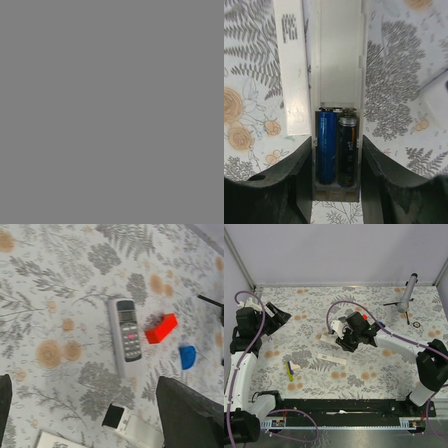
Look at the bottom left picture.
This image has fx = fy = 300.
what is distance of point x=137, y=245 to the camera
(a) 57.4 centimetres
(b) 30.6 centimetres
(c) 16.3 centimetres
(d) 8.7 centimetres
a

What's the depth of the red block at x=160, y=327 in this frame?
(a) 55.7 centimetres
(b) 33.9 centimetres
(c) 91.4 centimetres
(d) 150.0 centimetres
a

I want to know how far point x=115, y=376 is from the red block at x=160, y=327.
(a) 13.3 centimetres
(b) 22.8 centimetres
a

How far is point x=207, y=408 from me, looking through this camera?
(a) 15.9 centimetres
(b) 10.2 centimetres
b

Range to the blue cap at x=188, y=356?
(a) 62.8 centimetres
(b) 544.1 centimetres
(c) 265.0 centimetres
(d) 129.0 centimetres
a

